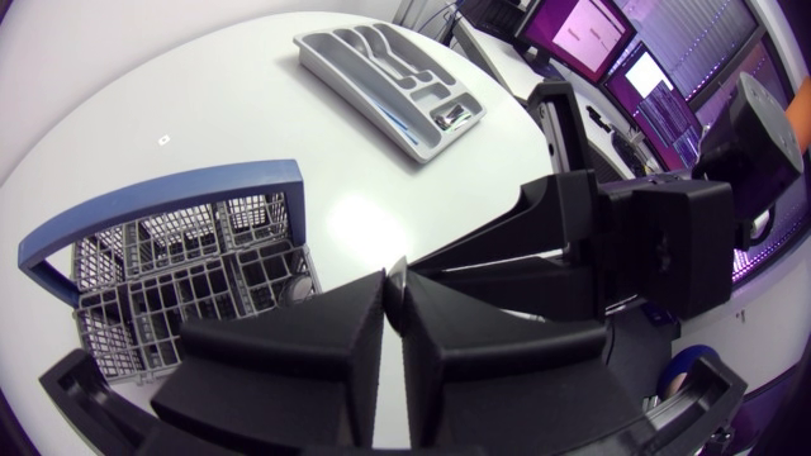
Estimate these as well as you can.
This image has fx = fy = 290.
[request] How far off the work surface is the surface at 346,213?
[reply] 0 cm
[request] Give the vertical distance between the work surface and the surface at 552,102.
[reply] 29 cm
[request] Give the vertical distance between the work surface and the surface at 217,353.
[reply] 28 cm
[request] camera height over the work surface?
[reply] 33 cm
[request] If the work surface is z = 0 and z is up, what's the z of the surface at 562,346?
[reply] 30 cm
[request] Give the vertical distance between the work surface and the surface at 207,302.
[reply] 12 cm
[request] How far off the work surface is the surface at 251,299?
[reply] 12 cm
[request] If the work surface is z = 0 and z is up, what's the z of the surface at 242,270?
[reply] 12 cm
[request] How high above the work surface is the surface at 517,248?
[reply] 26 cm
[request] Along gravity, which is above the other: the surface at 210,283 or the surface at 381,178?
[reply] The surface at 210,283
